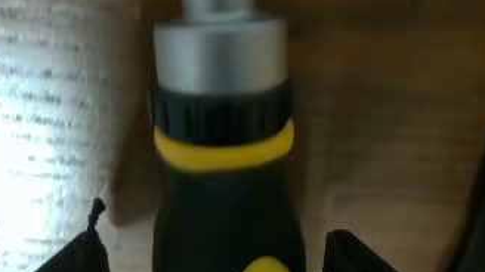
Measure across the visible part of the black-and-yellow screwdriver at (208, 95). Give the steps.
Real span: about 2.3 cm
Edge pixels: (151, 96), (290, 95)
Apparent span = sqrt((290 - 151)^2 + (96 - 95)^2) = 139 px
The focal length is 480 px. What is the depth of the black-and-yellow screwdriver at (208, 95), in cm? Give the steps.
Depth = focal length * real span / apparent span = 480 * 2.3 / 139 = 7.9 cm
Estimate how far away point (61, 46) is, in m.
0.092
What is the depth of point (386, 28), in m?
0.096
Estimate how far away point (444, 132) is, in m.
0.107
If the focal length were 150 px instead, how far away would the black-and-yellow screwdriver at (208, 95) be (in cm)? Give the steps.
Depth = focal length * real span / apparent span = 150 * 2.3 / 139 = 2.5 cm
